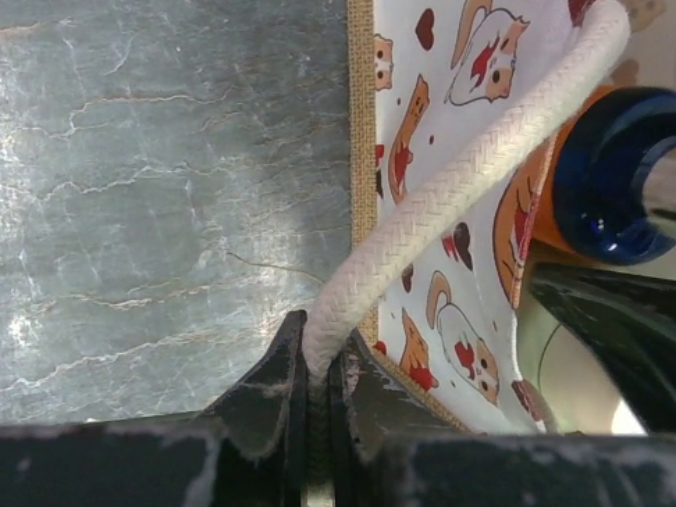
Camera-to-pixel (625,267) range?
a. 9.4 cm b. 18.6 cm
b
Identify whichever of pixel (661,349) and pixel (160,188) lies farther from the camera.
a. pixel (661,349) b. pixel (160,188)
b
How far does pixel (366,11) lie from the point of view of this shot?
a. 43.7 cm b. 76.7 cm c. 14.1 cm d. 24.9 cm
d
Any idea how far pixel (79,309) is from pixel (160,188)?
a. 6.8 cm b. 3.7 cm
a
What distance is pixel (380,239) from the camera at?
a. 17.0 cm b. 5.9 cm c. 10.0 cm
c
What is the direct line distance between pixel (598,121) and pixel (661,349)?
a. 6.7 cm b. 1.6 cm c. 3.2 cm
a
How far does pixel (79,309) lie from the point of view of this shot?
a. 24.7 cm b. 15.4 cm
a
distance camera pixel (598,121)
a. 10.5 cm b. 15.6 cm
b
